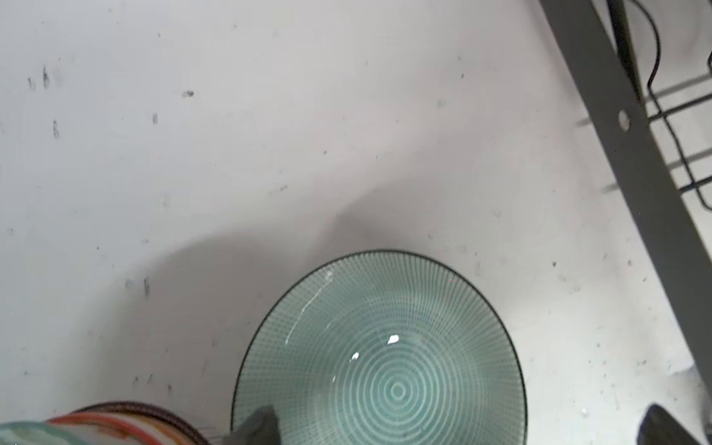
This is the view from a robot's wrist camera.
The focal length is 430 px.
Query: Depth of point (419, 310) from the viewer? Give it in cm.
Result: Approx. 20.8 centimetres
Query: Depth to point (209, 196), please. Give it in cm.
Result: Approx. 27.7 centimetres
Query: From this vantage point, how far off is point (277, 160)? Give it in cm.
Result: Approx. 27.0 centimetres
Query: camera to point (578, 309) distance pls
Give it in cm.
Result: Approx. 20.9 centimetres
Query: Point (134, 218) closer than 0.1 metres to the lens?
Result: No
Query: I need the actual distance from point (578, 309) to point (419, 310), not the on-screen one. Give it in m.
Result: Approx. 0.084 metres
